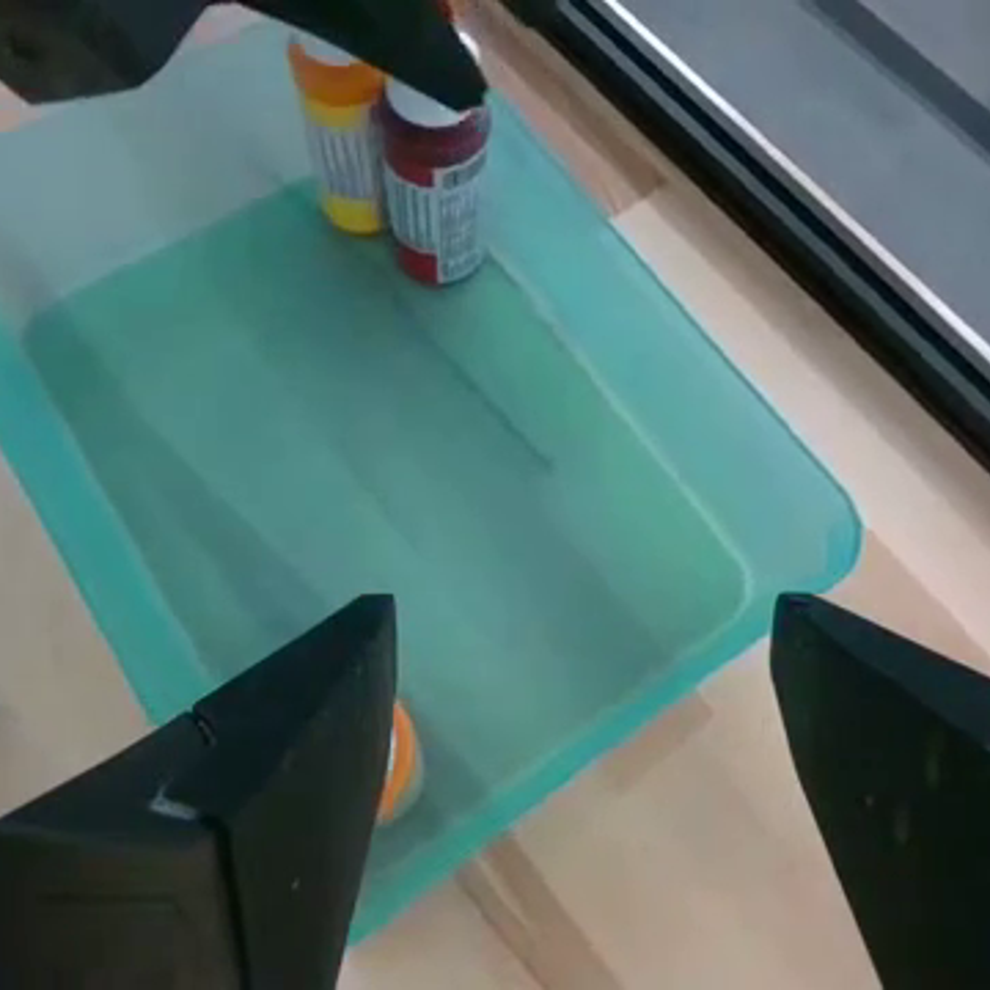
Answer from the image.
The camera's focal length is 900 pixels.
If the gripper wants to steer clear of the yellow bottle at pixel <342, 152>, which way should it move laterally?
right
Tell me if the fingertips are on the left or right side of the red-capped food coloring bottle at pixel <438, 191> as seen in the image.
right
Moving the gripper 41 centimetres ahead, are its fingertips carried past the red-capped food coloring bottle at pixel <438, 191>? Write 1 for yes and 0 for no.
1
